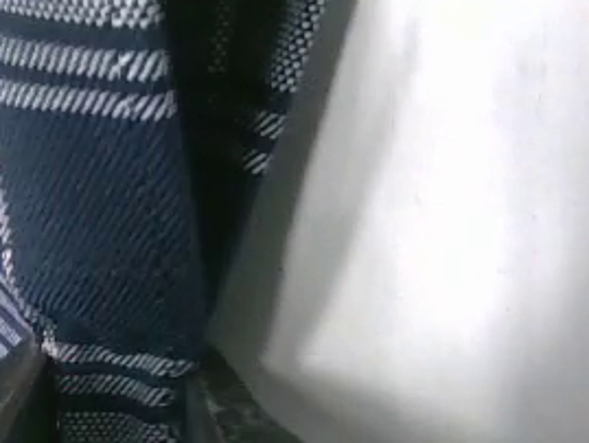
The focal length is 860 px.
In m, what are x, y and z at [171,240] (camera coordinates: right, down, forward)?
(-0.016, 0.002, 0.110)

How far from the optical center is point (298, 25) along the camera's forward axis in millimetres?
112

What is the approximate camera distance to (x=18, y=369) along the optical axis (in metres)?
0.117

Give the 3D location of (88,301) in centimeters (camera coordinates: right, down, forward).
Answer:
(-2.8, 1.1, 11.3)

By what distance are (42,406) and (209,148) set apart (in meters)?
0.044

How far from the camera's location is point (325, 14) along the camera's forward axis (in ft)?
0.373

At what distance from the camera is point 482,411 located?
0.117 meters

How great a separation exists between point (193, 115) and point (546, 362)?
5.5cm

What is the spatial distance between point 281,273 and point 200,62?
0.036 metres

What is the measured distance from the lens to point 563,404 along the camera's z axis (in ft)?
0.359

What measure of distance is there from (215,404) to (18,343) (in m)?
0.049

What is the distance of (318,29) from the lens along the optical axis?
0.114m

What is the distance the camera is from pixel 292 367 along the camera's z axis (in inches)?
5.37

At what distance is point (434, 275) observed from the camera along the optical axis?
11.5 centimetres

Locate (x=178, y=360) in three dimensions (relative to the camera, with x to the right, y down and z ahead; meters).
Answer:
(-0.016, 0.019, 0.116)

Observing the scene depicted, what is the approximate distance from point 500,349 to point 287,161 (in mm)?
39

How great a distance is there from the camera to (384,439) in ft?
0.423
